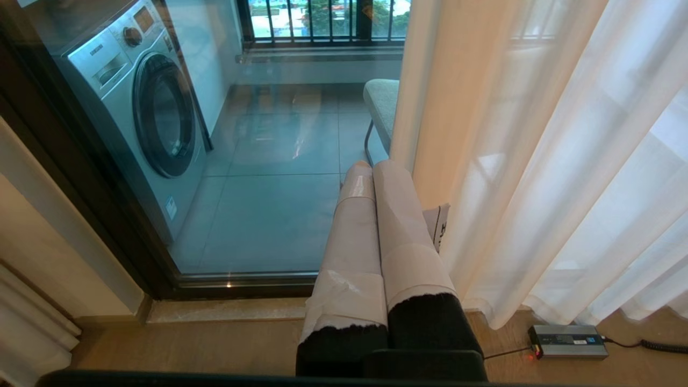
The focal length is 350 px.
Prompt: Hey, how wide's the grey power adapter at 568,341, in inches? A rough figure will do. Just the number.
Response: 4

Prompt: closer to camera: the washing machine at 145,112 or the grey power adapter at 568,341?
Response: washing machine

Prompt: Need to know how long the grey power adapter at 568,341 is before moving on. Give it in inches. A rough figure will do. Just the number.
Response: 9

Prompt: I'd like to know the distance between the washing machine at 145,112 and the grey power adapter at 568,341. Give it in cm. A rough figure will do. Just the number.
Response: 146

